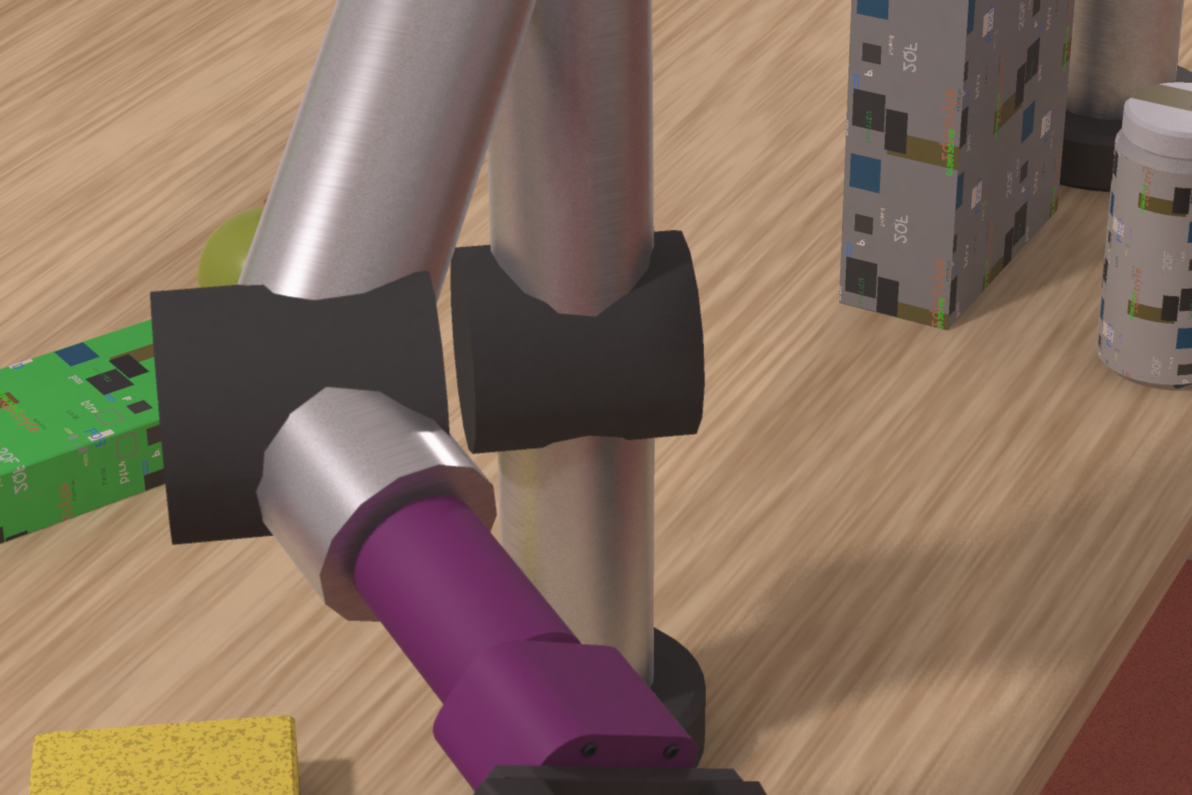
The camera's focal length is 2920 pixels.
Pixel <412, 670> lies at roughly 1.28 metres from the camera.
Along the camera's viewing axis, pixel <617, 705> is 0.83 metres out.
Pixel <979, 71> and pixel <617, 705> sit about 0.73 metres from each other.
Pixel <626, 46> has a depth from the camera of 1.06 metres.
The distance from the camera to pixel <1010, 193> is 1.58 metres.
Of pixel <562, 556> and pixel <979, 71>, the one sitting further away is pixel <979, 71>.
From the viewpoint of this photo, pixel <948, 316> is 1.54 metres away.
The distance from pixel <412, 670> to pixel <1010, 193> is 0.48 metres.
